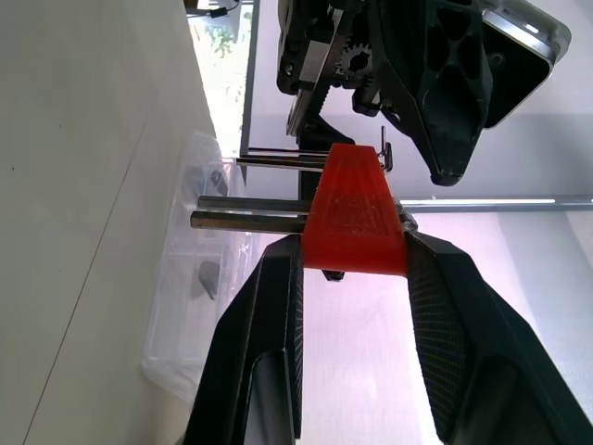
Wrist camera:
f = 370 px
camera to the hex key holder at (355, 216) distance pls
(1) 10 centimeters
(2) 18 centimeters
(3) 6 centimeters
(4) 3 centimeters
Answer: (1)
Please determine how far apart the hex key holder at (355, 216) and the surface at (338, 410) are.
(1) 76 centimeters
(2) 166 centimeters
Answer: (1)
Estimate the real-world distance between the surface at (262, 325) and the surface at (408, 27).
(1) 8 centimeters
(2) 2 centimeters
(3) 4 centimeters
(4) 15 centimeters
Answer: (1)
